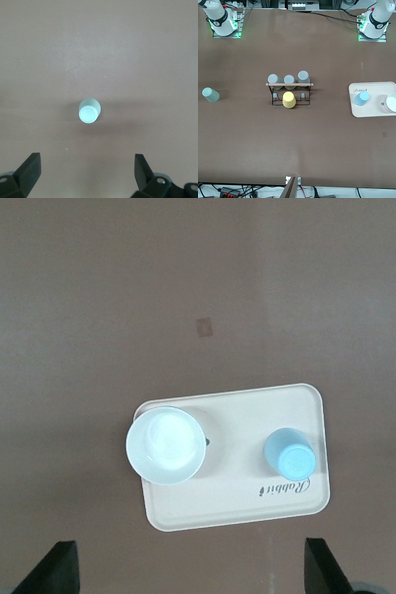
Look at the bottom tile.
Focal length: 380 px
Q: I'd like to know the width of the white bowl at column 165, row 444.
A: I'd estimate 119 mm.
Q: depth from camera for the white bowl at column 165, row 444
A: The depth is 611 mm.
